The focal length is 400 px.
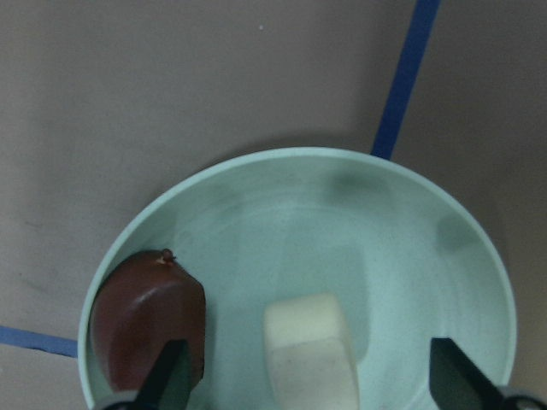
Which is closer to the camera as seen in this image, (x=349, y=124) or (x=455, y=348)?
(x=455, y=348)

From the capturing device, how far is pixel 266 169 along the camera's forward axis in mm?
162

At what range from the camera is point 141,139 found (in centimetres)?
17.5

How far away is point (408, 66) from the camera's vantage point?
0.174 m

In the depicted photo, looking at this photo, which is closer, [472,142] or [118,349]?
[118,349]

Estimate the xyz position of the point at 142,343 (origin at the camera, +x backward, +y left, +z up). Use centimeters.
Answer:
(-15.3, 5.2, -5.4)

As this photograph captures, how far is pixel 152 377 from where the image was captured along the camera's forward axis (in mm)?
119

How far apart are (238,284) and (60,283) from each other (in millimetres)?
86

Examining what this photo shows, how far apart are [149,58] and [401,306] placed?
165mm

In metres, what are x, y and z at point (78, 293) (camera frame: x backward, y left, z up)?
(-0.192, 0.097, -0.043)

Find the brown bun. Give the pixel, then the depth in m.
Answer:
[146,320], 0.153 m

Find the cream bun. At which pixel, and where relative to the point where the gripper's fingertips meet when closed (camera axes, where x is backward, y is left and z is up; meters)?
(308,346), offset (0.001, -0.001, 0.001)

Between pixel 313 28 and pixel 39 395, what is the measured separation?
22.7 cm

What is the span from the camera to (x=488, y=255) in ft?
0.558

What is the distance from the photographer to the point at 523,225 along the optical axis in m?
0.196

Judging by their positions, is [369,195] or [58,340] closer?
[369,195]

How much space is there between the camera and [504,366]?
185mm

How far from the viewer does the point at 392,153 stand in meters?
0.183

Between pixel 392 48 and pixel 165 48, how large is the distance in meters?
0.097
